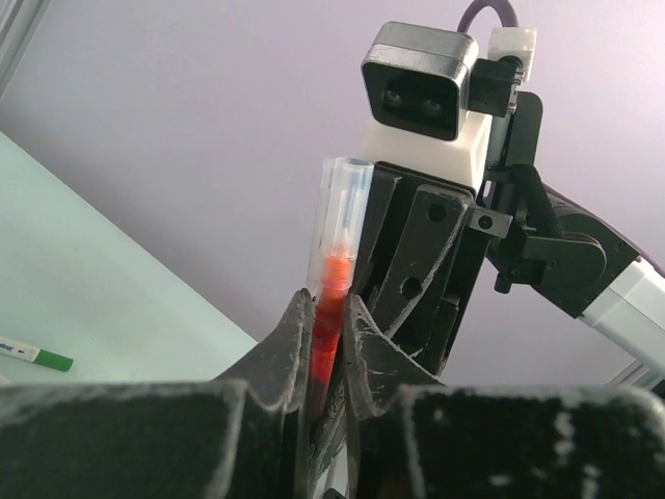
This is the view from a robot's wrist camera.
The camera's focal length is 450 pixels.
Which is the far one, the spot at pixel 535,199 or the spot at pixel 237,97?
the spot at pixel 237,97
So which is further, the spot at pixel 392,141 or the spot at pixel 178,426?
the spot at pixel 392,141
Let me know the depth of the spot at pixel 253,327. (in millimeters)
729 millimetres
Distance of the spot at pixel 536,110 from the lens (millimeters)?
253 millimetres
